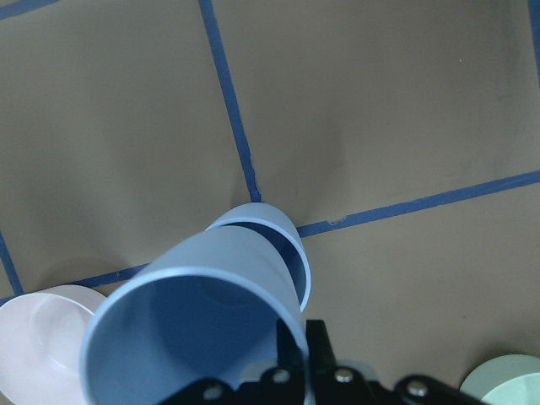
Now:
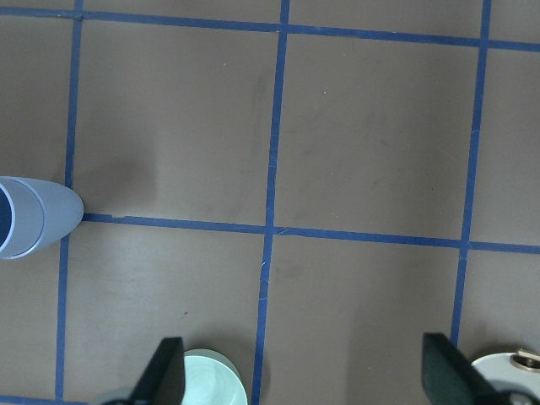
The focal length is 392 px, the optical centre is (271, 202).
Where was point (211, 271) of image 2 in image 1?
[487, 252]
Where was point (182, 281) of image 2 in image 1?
[449, 278]
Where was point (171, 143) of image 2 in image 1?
[384, 93]
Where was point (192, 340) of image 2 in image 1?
[482, 348]
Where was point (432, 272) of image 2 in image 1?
out of view
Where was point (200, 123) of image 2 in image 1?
[419, 48]
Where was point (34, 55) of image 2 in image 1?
[150, 34]
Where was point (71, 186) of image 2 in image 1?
[261, 199]
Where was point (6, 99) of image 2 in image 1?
[134, 111]
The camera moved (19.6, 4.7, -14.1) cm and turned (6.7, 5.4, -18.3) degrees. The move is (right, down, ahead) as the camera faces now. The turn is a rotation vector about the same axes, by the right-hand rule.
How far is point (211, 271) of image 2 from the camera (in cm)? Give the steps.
In image 1: (487, 252)
Lens distortion: small
Corrected for the turn = (487, 252) rotated by (-6.7, -5.4, 18.3) degrees = (414, 355)
Shift in x = 414 - 211 = 203 px
Pixels from centre = 414 - 271 = 143 px
Depth = (focal length * move right - pixels from centre * move ahead) / shift = (392 * 19.6 - 143 * (-14.1)) / 203 = (7683.2 - (-2016.3)) / 203 = 9699.5 / 203 = 47.8 cm
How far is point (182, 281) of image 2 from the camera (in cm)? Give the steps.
In image 1: (449, 278)
Lens distortion: small
Corrected for the turn = (449, 278) rotated by (-6.7, -5.4, 18.3) degrees = (373, 370)
Shift in x = 373 - 182 = 191 px
Pixels from centre = 373 - 271 = 102 px
Depth = (focal length * move right - pixels from centre * move ahead) / shift = (392 * 19.6 - 102 * (-14.1)) / 191 = (7683.2 - (-1438.2)) / 191 = 9121.4 / 191 = 47.8 cm
